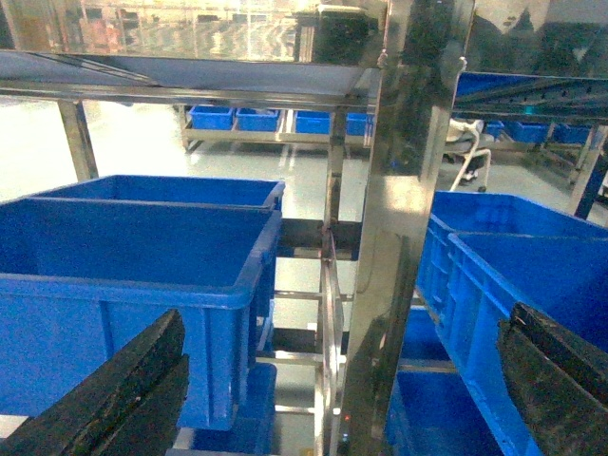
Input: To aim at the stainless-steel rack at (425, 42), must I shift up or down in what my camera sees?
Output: up
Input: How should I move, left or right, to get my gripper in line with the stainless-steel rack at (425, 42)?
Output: right
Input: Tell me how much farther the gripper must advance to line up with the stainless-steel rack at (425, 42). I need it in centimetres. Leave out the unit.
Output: 11.2
